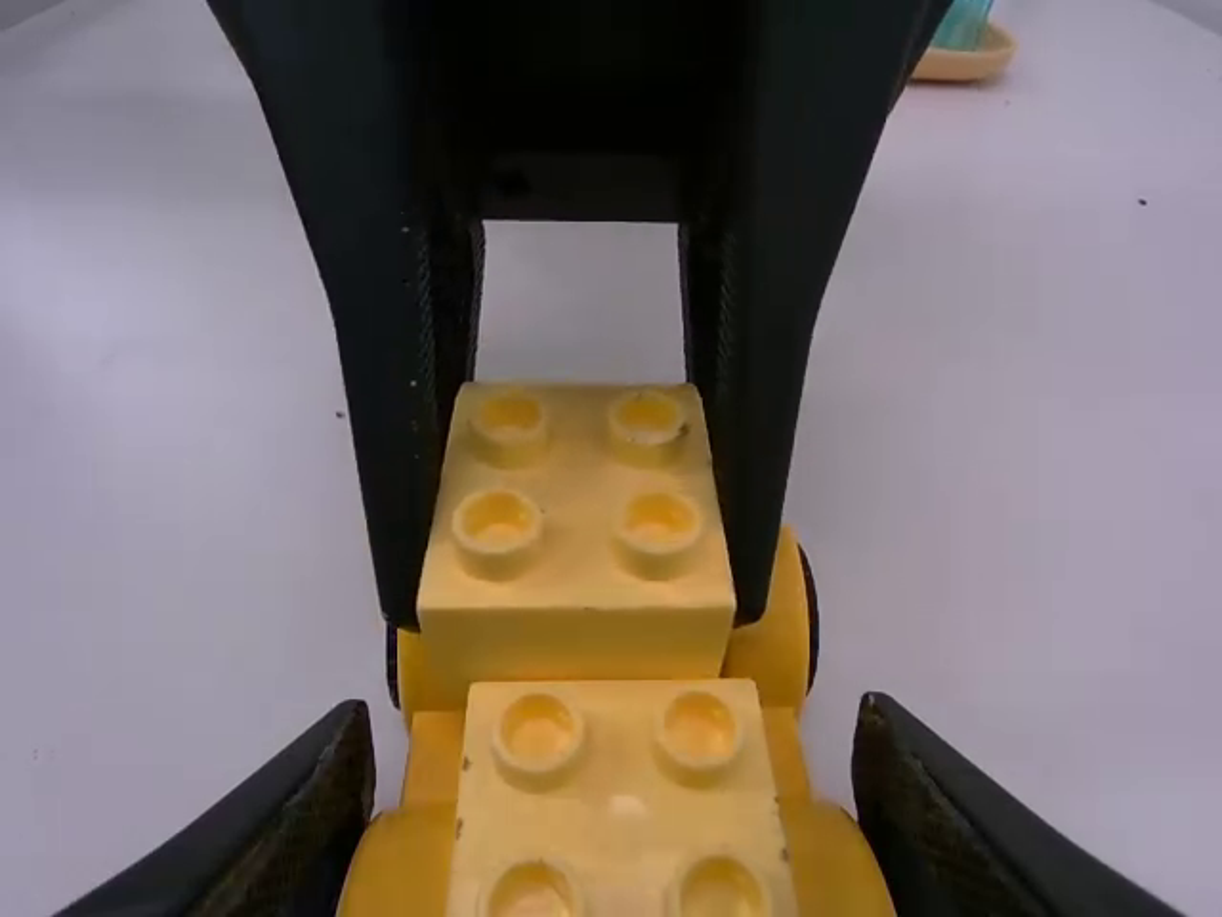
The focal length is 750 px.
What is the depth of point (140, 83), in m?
0.314
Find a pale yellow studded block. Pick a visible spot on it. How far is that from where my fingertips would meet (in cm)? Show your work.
Where the fingertips would meet: pixel (618, 742), depth: about 9.5 cm
Pale yellow studded block: pixel (617, 797), depth: about 7.0 cm
Ahead = object depth - fingertip depth = 7.0 - 9.5 = -2.5 cm
Right of the fingertips: about 0.0 cm
Down from the fingertips: about -0.4 cm
Total distance = sqrt(ahead^2 + right^2 + down^2) = sqrt((-2.5)^2 + 0.0^2 + (-0.4)^2) = 2.5 cm
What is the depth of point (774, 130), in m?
0.072
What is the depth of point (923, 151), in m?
0.295
